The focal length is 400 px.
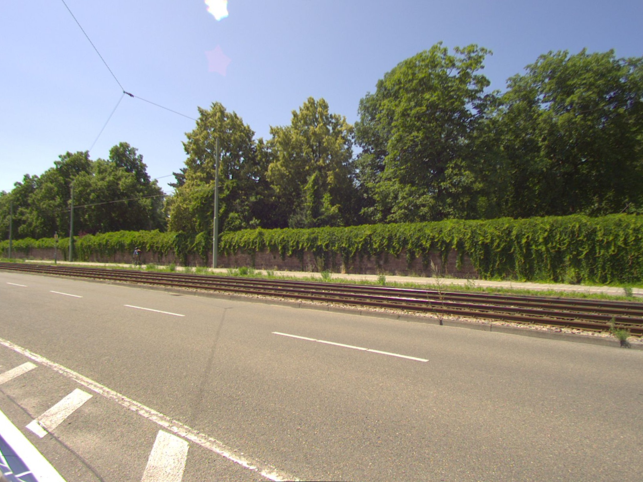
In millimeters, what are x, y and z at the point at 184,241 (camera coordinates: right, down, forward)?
(-12429, 68, 35859)

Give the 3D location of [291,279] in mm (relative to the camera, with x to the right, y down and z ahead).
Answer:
(-1584, 1981, 21194)

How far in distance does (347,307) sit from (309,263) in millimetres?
15752

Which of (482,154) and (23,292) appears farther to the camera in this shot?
(482,154)

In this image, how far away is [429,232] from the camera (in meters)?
21.6

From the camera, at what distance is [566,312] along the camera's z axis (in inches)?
432

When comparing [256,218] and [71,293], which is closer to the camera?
[71,293]

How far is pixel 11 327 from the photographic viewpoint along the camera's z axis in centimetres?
765

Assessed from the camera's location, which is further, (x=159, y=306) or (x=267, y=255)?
(x=267, y=255)

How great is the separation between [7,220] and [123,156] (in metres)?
29.9

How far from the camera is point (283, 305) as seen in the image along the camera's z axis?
1135cm

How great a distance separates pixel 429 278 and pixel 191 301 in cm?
1349

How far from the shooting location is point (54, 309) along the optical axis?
10.2 metres

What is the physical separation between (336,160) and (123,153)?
142ft

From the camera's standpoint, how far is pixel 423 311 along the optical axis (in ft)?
34.4

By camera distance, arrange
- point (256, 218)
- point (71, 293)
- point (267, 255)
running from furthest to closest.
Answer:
point (256, 218) → point (267, 255) → point (71, 293)

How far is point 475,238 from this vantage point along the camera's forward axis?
65.8ft

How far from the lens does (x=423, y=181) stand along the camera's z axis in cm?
2473

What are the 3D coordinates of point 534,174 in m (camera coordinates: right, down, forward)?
(12.24, -3.71, 23.49)

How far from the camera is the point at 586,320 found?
9531mm

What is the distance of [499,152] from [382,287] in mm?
12415

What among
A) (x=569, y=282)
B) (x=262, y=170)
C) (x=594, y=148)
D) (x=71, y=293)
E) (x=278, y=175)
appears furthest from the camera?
(x=262, y=170)

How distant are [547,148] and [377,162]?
11.9 m
